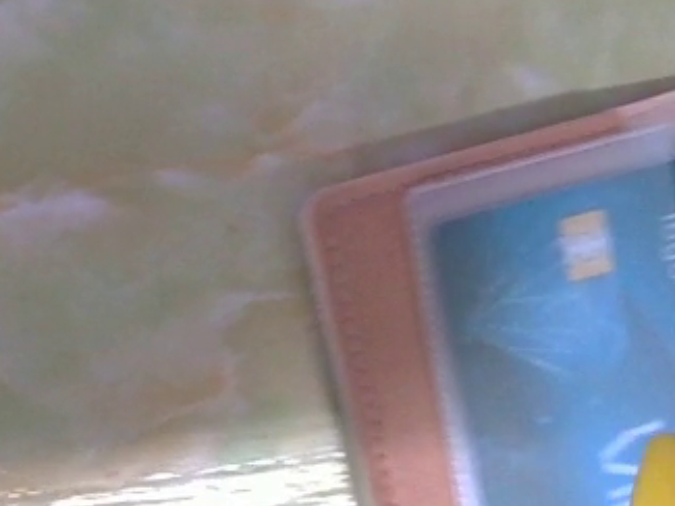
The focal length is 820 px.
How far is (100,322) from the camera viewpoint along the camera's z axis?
0.127m

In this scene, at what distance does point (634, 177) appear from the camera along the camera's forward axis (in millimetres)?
153

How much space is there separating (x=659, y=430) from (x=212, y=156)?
95 millimetres

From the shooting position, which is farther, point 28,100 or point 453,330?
point 453,330

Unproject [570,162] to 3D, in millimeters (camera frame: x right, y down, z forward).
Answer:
(41, -16, 151)

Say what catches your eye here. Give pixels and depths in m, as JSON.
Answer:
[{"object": "blue card", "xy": [582, 376], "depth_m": 0.155}]

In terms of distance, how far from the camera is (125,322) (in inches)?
5.03

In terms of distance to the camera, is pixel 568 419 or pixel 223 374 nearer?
pixel 223 374

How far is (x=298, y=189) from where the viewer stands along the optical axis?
134 millimetres

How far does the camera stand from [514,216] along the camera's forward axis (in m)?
0.148

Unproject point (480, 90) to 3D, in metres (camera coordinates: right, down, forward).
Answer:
(0.024, -0.028, 0.143)

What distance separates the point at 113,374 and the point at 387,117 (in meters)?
0.062

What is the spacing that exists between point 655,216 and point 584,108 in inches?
0.91

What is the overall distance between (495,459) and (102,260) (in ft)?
0.254

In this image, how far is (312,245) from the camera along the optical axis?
13.7cm

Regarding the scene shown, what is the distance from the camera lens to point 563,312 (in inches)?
5.99

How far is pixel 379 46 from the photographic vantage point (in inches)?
5.35
